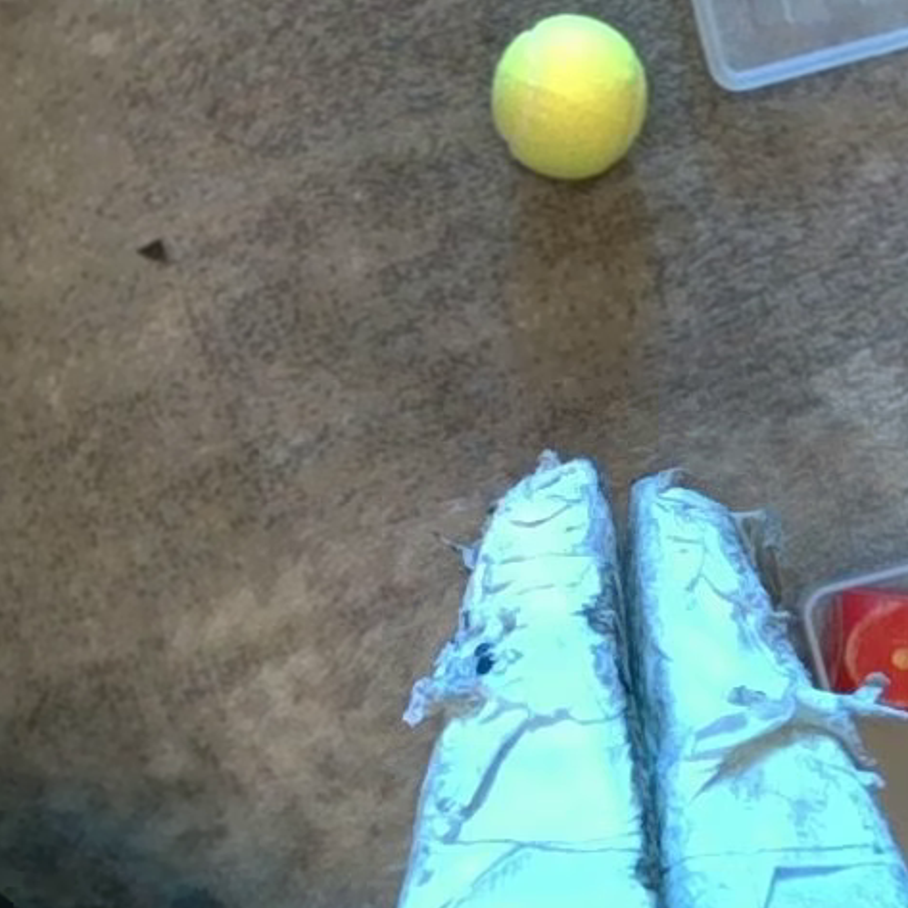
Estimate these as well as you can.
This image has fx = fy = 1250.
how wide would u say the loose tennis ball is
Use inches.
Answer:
2.5 inches
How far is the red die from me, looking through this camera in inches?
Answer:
20.4 inches
